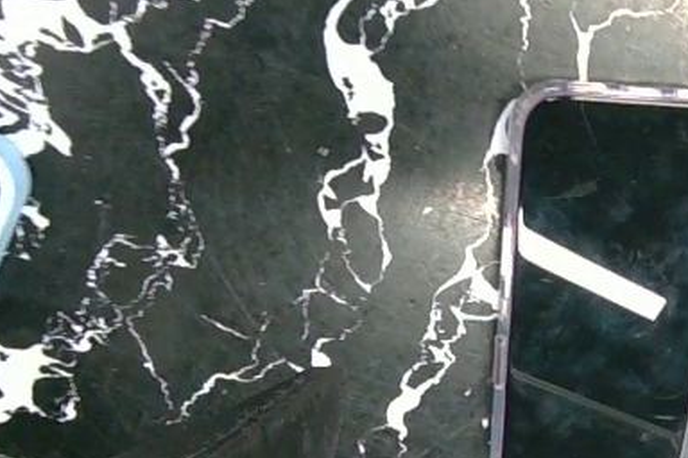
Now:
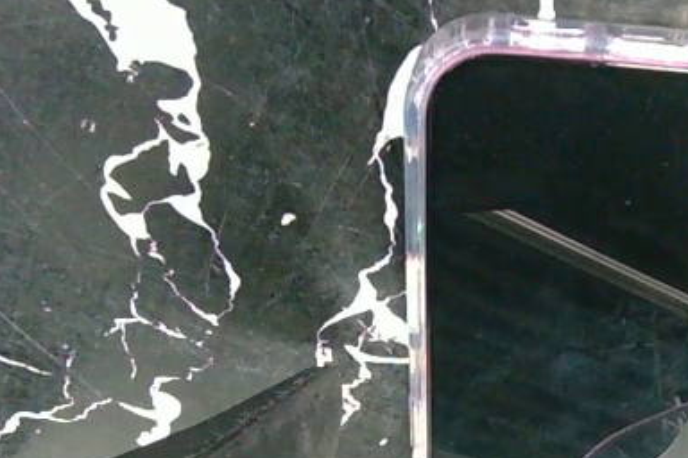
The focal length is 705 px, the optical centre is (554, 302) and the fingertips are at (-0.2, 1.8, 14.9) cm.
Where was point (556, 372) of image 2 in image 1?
[591, 313]
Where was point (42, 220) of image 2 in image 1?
[277, 216]
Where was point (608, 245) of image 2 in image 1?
[621, 215]
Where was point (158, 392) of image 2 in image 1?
[317, 352]
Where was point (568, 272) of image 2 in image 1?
[598, 235]
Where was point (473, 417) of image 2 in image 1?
[537, 353]
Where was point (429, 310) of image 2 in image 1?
[514, 265]
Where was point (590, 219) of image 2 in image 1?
[610, 197]
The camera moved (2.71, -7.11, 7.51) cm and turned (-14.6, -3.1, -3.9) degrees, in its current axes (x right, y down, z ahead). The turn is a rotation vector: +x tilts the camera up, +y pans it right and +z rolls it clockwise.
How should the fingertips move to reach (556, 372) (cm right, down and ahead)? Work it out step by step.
Match in image 1: (591, 313)
Lens distortion: small
Without the rotation = (591, 313) rotated by (14.6, 3.1, 3.9) degrees = (637, 134)
Disparity in y = 134 - 372 = -238 px
Pixels from centre = 134 - 302 = -168 px
Depth = (focal length * move down - pixels from centre * move ahead) / disparity = (705 * (-7.11) - (-168) * 7.51) / (-238) = (-5012.55 - (-1261.68)) / (-238) = -3750.87 / (-238) = 15.8 cm
Right of the camera = (x - centre x) * depth / focal length = (556 - 554) * 15.8 / 705 = 0.0 cm
Down from the camera = (y - centre y) * depth / focal length = (372 - 302) * 15.8 / 705 = 1.6 cm
Offset = (right, down, depth) - fingertips = (0.0, 1.6, 15.8) - (-0.2, 1.8, 14.9) = (0.2, -0.2, 0.9) cm
Between the fingers? maybe
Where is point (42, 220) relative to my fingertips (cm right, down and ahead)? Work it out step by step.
Match in image 1: (277, 216)
Lens distortion: small
Without the rotation = (277, 216) rotated by (14.6, 3.1, 3.9) degrees = (316, 8)
Disparity in x = 316 - 42 = 274 px
Pixels from centre = 316 - 554 = -238 px
Depth = (focal length * move right - pixels from centre * move ahead) / disparity = (705 * 2.71 - (-238) * 7.51) / 274 = (1910.55 - (-1787.38)) / 274 = 3697.93 / 274 = 13.5 cm
Right of the camera ~ -10.0 cm
Down from the camera ~ -1.6 cm
Offset = (right, down, depth) - fingertips = (-10.0, -1.6, 13.5) - (-0.2, 1.8, 14.9) = (-9.8, -3.4, -1.4) cm
Between the fingers? no
